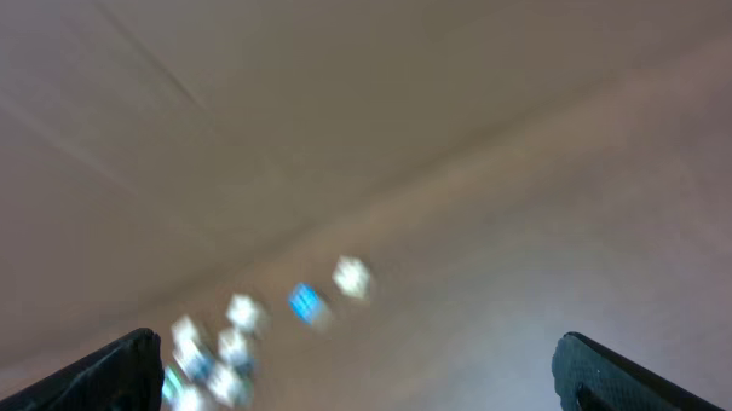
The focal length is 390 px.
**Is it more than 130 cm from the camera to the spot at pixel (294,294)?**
No

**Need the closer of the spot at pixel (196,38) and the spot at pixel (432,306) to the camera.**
The spot at pixel (196,38)

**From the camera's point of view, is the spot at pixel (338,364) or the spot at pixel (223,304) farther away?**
The spot at pixel (223,304)

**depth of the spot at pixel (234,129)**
43.4 cm

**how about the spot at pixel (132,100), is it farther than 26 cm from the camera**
Yes

